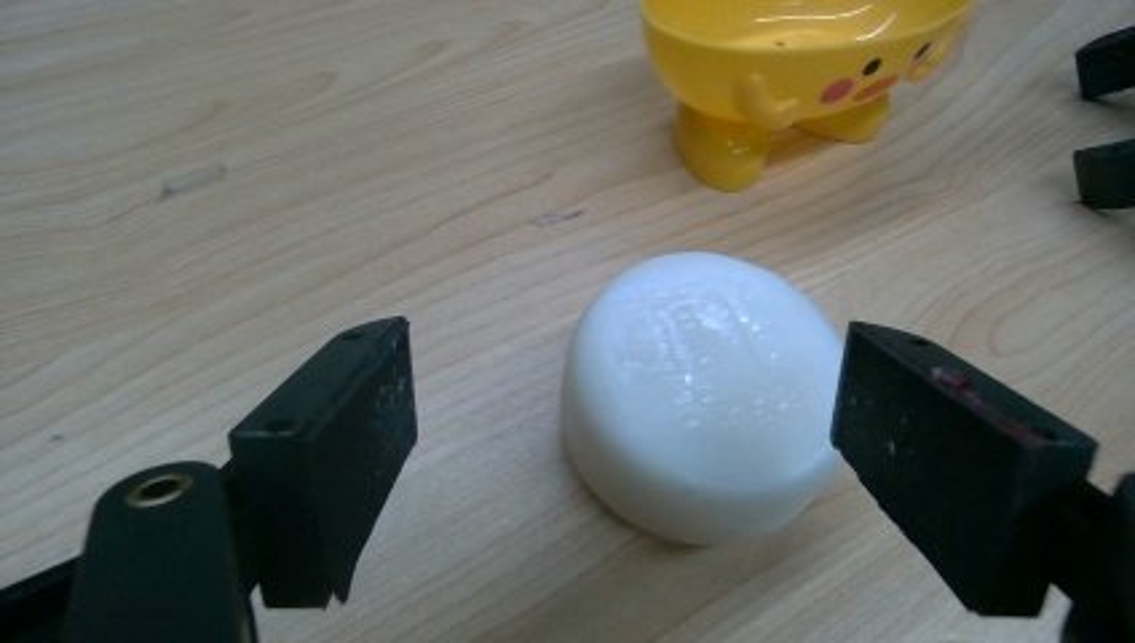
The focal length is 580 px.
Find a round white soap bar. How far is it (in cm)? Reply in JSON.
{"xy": [708, 352], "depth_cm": 12.4}
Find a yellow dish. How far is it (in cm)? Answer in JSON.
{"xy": [769, 65], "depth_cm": 16.1}
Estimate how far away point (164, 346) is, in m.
0.16
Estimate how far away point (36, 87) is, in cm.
22.1
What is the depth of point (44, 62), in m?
0.23
